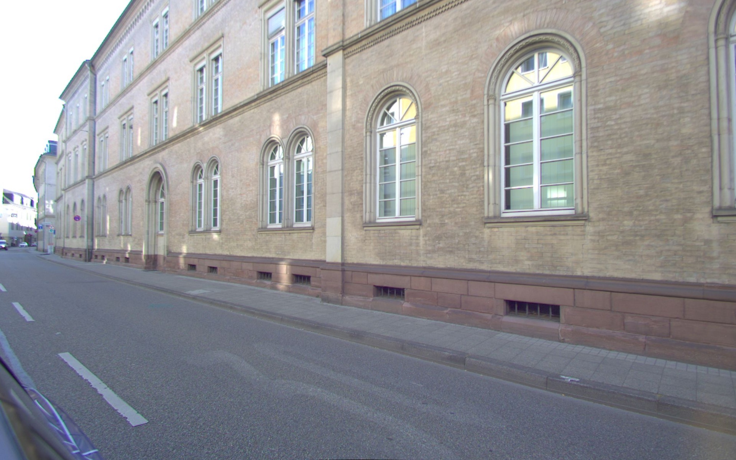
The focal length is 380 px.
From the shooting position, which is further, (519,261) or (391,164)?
(391,164)

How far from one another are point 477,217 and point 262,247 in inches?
290

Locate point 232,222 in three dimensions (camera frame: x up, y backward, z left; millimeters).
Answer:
(196, -13255, 4497)

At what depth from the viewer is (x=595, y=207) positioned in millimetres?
5377

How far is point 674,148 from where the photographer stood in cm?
477

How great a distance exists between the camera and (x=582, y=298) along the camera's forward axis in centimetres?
534

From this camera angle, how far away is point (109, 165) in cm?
2476

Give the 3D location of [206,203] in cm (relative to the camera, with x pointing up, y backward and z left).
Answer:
(93, -1477, 603)

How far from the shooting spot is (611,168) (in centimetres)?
526

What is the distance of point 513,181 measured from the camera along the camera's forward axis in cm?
682

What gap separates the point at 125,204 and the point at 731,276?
25405 mm

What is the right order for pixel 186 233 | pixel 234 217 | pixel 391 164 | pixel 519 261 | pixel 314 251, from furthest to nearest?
1. pixel 186 233
2. pixel 234 217
3. pixel 314 251
4. pixel 391 164
5. pixel 519 261

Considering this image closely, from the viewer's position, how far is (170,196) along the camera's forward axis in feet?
56.8

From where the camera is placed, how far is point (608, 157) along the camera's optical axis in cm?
529

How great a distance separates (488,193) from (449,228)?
0.95m

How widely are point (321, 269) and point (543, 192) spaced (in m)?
5.13

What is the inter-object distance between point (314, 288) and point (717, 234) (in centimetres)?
778

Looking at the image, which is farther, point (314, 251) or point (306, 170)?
point (306, 170)

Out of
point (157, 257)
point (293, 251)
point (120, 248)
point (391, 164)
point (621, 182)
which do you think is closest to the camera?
point (621, 182)

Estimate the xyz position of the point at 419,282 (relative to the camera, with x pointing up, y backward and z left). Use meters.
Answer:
(-1.00, -7.28, -1.08)

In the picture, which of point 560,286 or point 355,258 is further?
point 355,258

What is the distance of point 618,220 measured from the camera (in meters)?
5.17

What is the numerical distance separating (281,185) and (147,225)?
1202 centimetres
